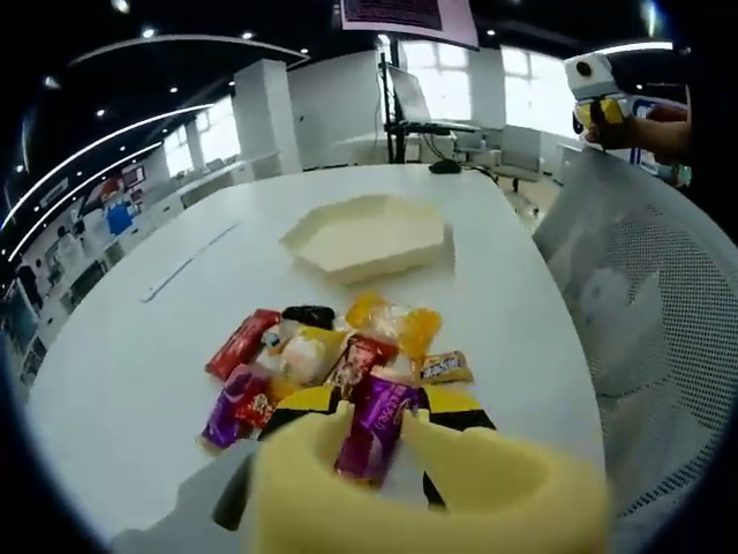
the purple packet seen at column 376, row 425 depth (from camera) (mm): 117
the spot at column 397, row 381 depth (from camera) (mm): 146
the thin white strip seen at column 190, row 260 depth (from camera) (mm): 357
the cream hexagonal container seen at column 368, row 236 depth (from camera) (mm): 327
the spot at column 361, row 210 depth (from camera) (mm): 378
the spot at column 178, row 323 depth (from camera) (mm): 220
